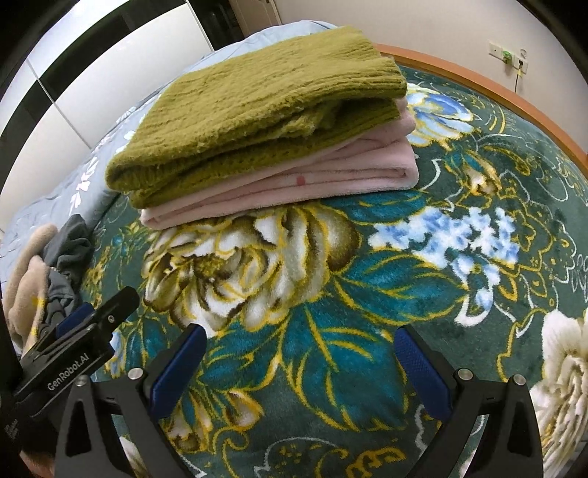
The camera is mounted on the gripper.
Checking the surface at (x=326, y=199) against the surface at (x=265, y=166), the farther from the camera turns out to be the surface at (x=326, y=199).
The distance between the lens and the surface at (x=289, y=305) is fifteen centimetres.
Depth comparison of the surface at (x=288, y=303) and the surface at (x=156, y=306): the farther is the surface at (x=156, y=306).
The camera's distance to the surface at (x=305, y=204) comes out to nineteen centimetres.
